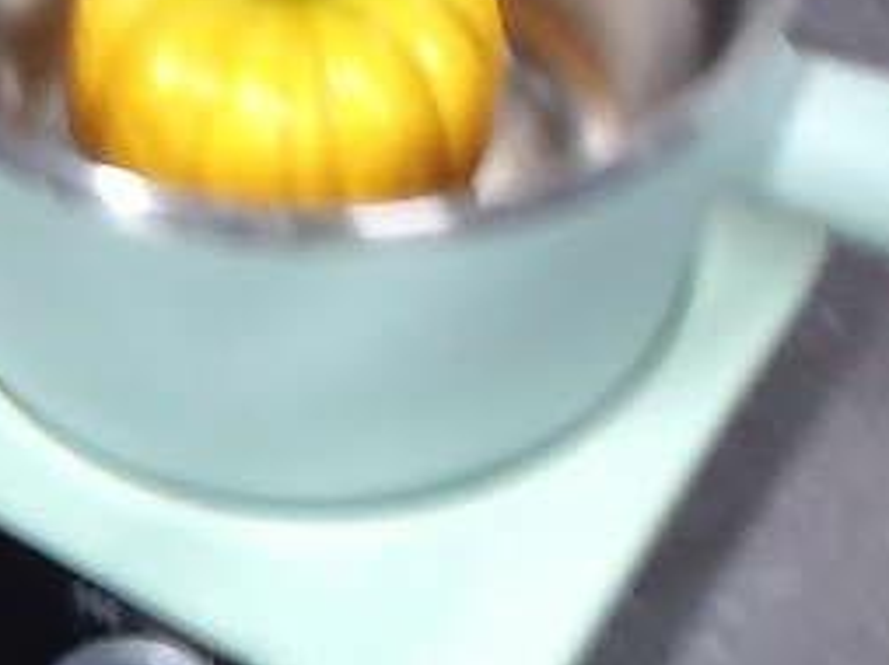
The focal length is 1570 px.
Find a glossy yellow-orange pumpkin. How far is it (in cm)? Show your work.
Location: (288, 33)
Opposite edges: (68, 28), (505, 28)
Apparent size = 505 - 68 = 437 px
Real size ≈ 7.9 cm
Distance = focal length * real size / apparent size = 1570 * 7.9 / 437 = 28.4 cm
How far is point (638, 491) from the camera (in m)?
0.296
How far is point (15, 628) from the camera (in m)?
0.272
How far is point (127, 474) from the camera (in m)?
0.288
